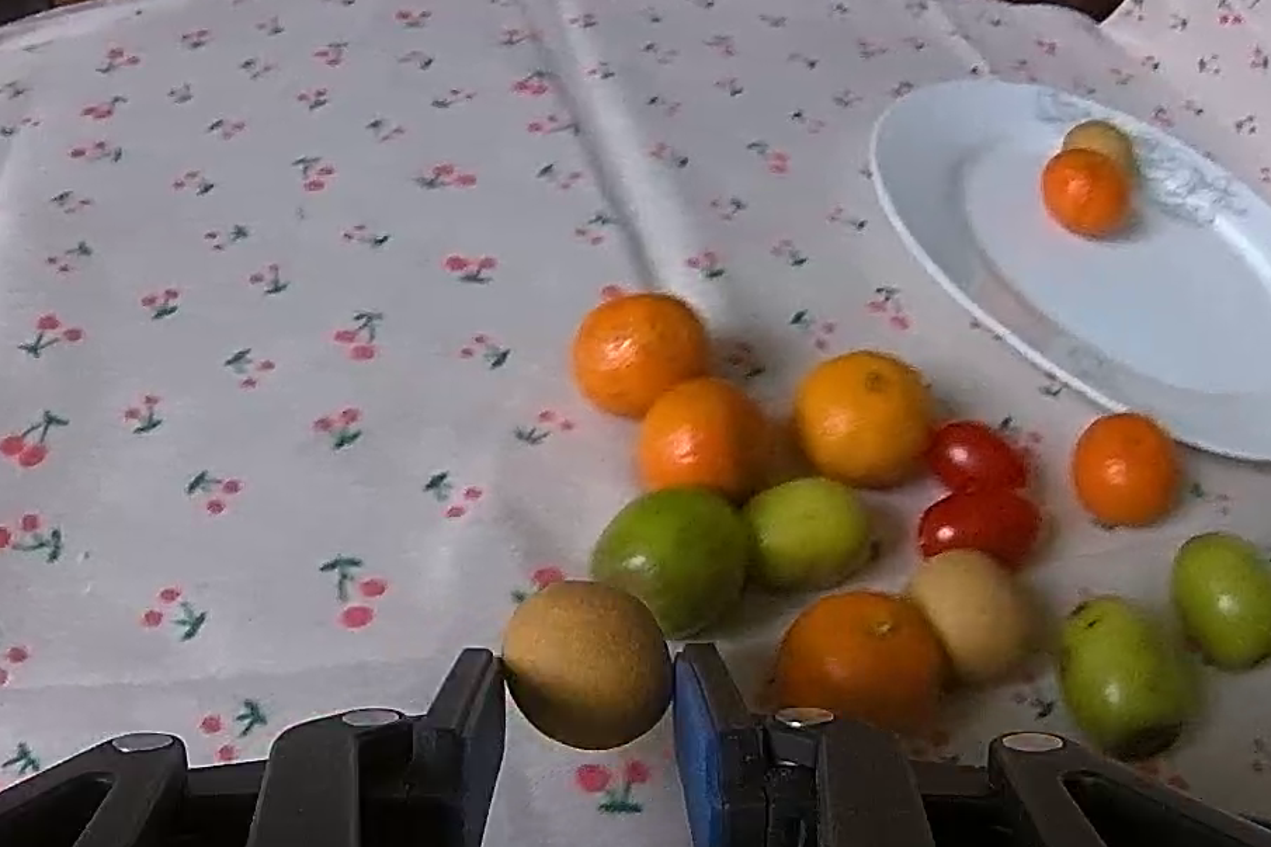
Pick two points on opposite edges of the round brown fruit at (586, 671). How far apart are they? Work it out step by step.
Actual size: about 2.4 cm
Opposite edges: (586, 582), (586, 750)
Apparent size = 750 - 582 = 168 px
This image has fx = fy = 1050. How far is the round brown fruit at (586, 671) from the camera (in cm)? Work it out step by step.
Distance from the camera = focal length * actual size / apparent size = 1050 * 2.4 / 168 = 15.0 cm
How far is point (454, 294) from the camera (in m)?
0.276
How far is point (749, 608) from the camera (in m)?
0.216
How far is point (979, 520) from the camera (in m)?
0.225
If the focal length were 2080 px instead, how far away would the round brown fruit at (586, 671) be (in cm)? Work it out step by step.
Distance from the camera = focal length * actual size / apparent size = 2080 * 2.4 / 168 = 29.7 cm
